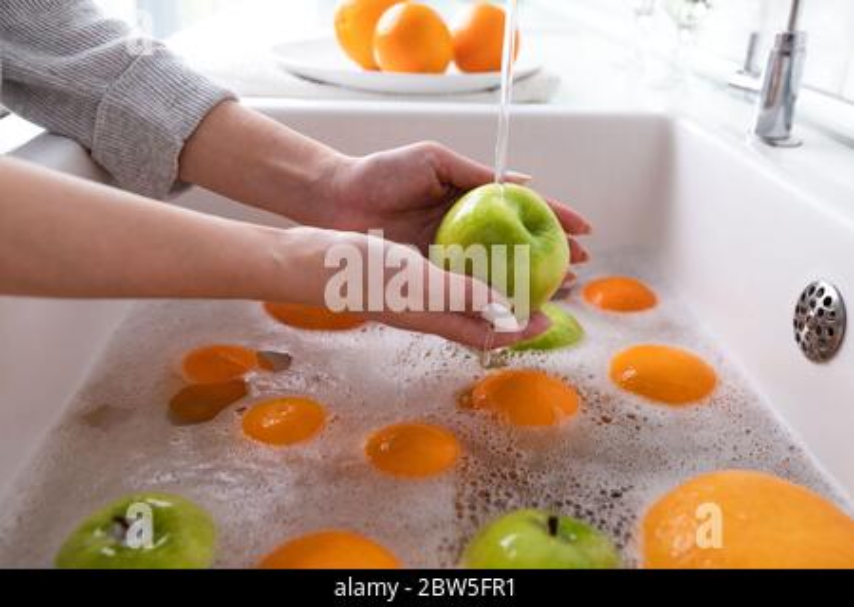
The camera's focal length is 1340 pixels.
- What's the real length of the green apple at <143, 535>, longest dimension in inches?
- approximately 3.1 inches
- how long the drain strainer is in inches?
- approximately 1.8 inches
